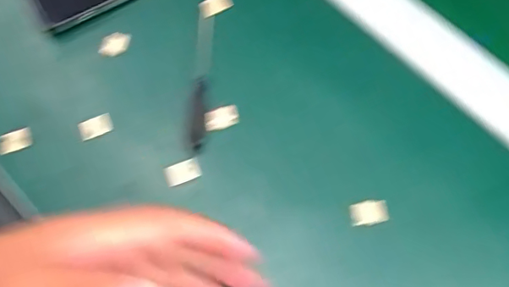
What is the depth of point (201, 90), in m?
0.408
